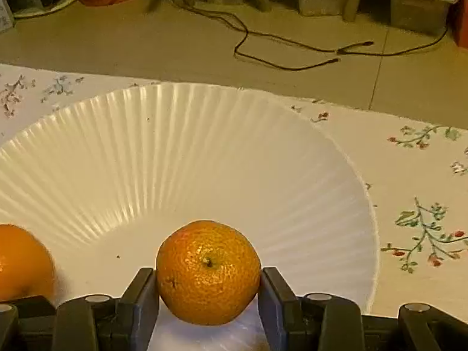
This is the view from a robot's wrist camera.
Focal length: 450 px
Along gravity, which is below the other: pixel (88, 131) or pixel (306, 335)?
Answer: Pixel (88, 131).
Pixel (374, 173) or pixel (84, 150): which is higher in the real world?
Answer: Pixel (84, 150).
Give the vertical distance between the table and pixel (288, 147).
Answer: ~3.1 centimeters.
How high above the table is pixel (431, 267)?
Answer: ~0.0 centimeters.
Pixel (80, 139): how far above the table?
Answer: ~3.1 centimeters.
